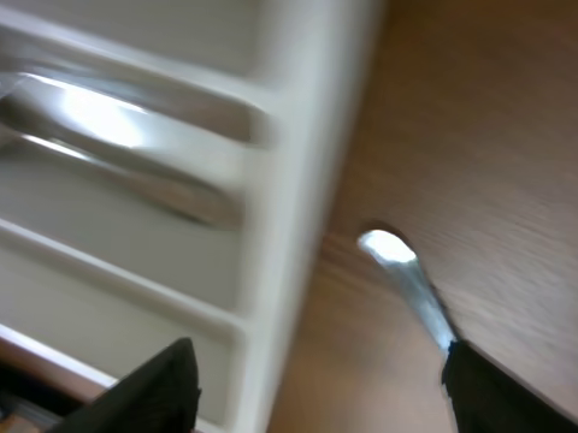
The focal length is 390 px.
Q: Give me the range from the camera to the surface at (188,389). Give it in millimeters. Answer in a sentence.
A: In camera coordinates, the surface at (188,389) has a depth of 90mm.
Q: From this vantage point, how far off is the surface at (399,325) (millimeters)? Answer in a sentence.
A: From the viewpoint of this photo, the surface at (399,325) is 207mm away.
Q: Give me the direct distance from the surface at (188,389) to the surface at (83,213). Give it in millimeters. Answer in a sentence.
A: The actual distance between the surface at (188,389) and the surface at (83,213) is close to 167mm.
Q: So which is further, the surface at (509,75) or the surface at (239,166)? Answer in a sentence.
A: Given the surface at (509,75) and the surface at (239,166), the farther one from the lens is the surface at (239,166).
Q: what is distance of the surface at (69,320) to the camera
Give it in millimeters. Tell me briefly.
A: The surface at (69,320) is at a depth of 268mm.
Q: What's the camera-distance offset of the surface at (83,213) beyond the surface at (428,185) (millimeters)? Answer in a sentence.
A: The surface at (83,213) is farther from the camera than the surface at (428,185) by 65mm.
